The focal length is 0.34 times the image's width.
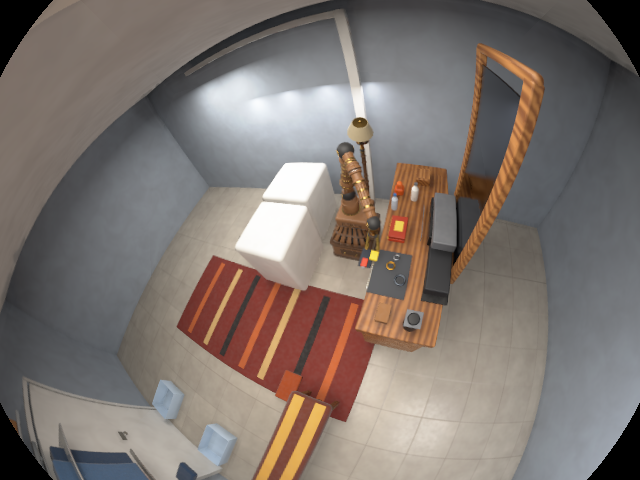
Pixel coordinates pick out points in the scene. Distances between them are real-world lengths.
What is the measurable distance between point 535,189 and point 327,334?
326.2 cm

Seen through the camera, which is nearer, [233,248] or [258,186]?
[233,248]

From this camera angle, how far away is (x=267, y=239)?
2.151 metres

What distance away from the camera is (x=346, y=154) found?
139.1 cm

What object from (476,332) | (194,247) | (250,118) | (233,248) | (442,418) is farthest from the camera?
(194,247)

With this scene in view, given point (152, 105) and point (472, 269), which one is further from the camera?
point (152, 105)

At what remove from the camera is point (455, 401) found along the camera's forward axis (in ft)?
4.862

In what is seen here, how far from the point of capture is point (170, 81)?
2262mm

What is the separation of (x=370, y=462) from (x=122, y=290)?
4902 millimetres

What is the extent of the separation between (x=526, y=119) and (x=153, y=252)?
5302mm

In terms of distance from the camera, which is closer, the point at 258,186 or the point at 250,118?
the point at 250,118

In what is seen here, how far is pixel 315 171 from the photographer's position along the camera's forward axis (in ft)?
8.491

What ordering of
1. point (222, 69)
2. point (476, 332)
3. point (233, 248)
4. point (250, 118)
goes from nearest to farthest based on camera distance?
point (476, 332) → point (222, 69) → point (250, 118) → point (233, 248)

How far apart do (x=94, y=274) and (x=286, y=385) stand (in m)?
3.883

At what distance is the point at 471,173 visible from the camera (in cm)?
109.3

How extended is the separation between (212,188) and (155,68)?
12.619 feet

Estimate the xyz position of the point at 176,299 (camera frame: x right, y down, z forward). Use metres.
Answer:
(-2.488, 1.032, 3.085)

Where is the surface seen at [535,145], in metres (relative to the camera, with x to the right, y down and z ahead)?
(2.395, -1.050, 1.373)

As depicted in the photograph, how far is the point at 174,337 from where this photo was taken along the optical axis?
2673 millimetres

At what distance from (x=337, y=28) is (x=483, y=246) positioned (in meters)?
3.024

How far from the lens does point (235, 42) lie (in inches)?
65.04

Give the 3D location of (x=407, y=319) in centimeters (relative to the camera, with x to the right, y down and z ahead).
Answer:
(52.5, 47.7, 116.7)

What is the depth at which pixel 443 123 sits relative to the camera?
1.825 metres
